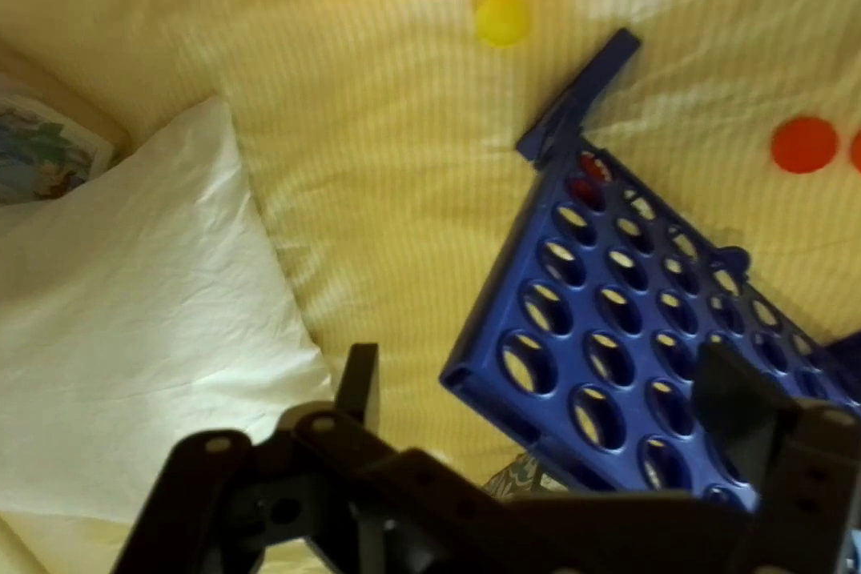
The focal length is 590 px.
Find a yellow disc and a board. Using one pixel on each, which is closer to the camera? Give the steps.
Yellow disc: at (504, 20), depth ≈ 34.5 cm
Board: at (578, 318), depth ≈ 24.7 cm
Compare the depths: 24.7 < 34.5
Closer: board
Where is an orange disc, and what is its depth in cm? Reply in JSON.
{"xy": [585, 193], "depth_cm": 31.0}
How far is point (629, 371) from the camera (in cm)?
24.8
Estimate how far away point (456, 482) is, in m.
0.09
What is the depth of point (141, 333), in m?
0.41
